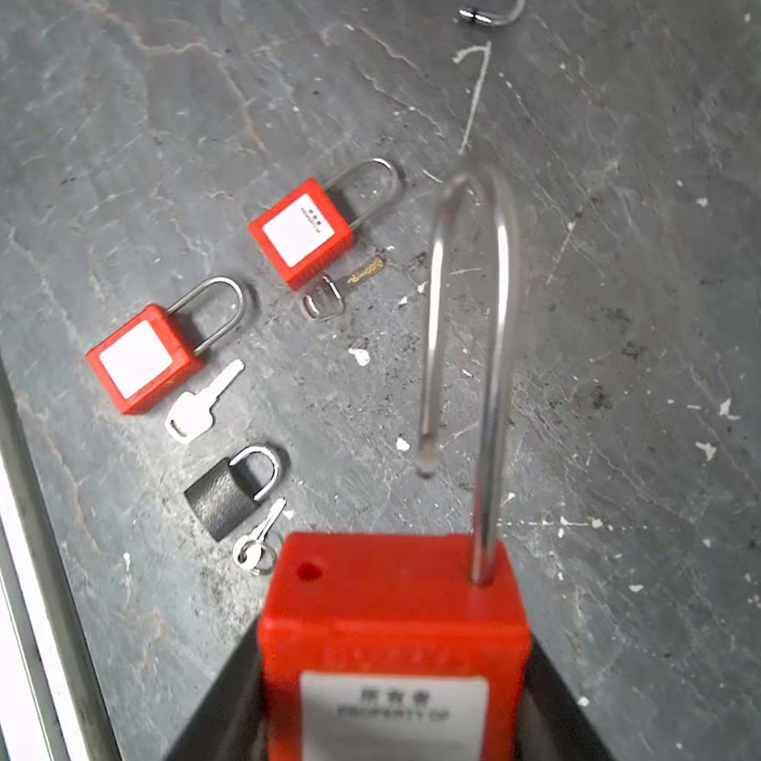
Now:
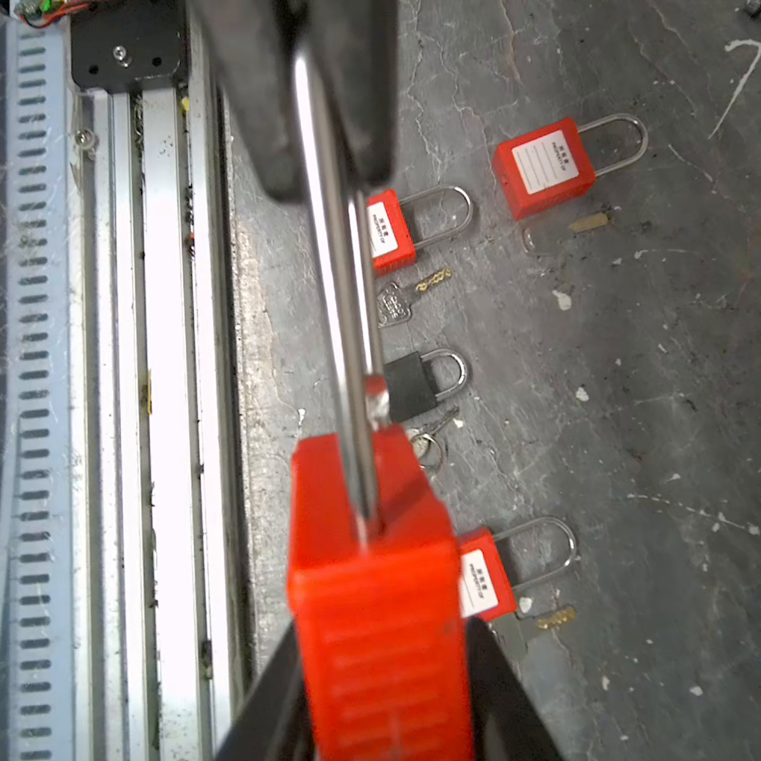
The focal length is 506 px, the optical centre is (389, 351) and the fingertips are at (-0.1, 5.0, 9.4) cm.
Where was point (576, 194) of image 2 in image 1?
[343, 249]
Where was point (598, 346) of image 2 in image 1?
[406, 391]
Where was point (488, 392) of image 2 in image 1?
[310, 473]
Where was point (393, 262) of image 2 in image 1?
[179, 373]
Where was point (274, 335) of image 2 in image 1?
[78, 486]
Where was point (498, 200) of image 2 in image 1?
[273, 276]
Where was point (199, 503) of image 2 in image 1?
[46, 689]
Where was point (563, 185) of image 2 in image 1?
[323, 247]
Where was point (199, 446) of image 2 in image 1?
[31, 628]
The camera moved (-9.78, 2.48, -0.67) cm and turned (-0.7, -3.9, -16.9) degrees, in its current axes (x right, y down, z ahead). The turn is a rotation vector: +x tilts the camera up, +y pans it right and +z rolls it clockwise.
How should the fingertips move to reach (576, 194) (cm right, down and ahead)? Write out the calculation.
Match in image 1: (343, 249)
Lens distortion: small
Without the rotation = (343, 249) rotated by (0.7, 3.9, 16.9) degrees = (410, 239)
Shift in x = 410 - 576 = -166 px
Pixels from centre = 410 - 389 = 21 px
Depth = (focal length * move right - pixels from centre * move ahead) / shift = (506 * (-9.78) - 21 * (-0.67)) / (-166) = (-4948.68 - (-14.07)) / (-166) = -4934.61 / (-166) = 29.7 cm
Right of the camera ~ 11.0 cm
Down from the camera ~ -8.7 cm
From the fingertips = (right, down, depth) - fingertips = (11.0, -8.7, 29.7) - (-0.1, 5.0, 9.4) = (11.1, -13.7, 20.3) cm
If I closed now, would that point be between the fingertips? no
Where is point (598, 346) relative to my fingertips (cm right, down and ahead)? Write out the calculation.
Match in image 1: (406, 391)
Lens distortion: small
Without the rotation = (406, 391) rotated by (0.7, 3.9, 16.9) degrees = (429, 393)
Shift in x = 429 - 598 = -169 px
Pixels from centre = 429 - 389 = 40 px
Depth = (focal length * move right - pixels from centre * move ahead) / shift = (506 * (-9.78) - 40 * (-0.67)) / (-169) = (-4948.68 - (-26.8)) / (-169) = -4921.88 / (-169) = 29.1 cm
Right of the camera = (x - centre x) * depth / focal length = (598 - 389) * 29.1 / 506 = 12.0 cm
Down from the camera = (y - centre y) * depth / focal length = (346 - 351) * 29.1 / 506 = -0.3 cm
From the fingertips = (right, down, depth) - fingertips = (12.0, -0.3, 29.1) - (-0.1, 5.0, 9.4) = (12.1, -5.3, 19.7) cm
If I closed now, would that point be between the fingertips? no
